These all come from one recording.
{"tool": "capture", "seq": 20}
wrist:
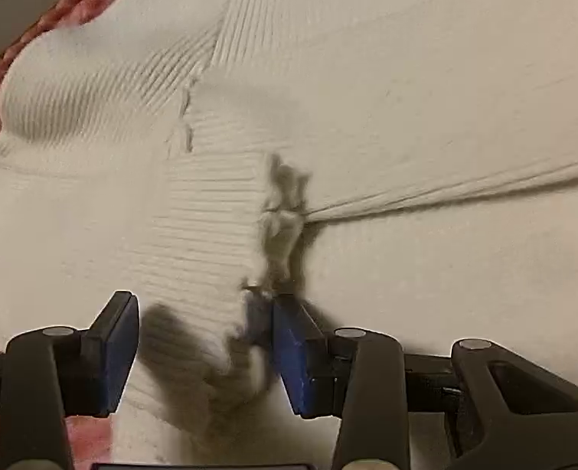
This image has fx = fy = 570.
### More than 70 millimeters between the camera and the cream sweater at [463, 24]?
yes

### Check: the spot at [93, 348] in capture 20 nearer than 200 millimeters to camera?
yes

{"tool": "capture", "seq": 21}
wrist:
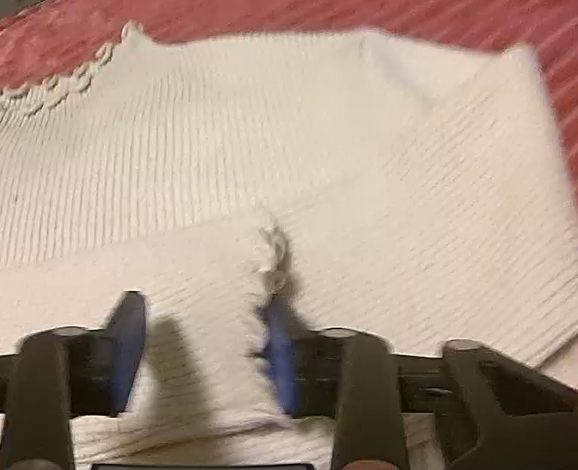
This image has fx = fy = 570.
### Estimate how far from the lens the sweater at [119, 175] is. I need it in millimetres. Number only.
239

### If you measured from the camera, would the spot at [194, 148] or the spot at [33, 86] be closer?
spot at [194, 148]

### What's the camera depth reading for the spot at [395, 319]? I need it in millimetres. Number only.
178

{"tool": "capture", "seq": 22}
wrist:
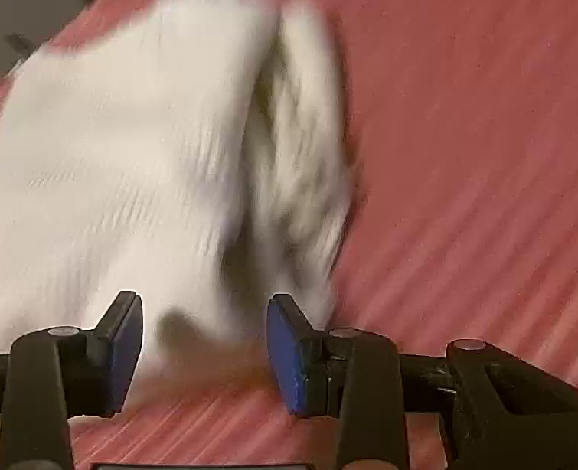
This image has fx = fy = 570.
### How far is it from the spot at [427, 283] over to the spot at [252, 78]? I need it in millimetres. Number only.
119

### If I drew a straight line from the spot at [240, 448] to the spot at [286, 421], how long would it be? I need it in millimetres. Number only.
19

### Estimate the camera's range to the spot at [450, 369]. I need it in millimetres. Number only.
90

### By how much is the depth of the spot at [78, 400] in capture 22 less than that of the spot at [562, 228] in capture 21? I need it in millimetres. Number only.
84

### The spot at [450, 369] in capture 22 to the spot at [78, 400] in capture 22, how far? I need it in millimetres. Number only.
63

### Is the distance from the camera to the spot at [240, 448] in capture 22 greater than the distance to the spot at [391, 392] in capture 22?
yes

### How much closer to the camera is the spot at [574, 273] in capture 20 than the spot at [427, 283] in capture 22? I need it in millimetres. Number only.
62

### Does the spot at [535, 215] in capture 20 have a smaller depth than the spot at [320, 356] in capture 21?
no

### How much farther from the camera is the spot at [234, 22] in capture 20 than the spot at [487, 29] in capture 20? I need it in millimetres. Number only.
67

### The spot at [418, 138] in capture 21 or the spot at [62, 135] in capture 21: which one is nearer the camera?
spot at [418, 138] in capture 21

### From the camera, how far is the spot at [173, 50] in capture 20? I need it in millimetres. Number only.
243

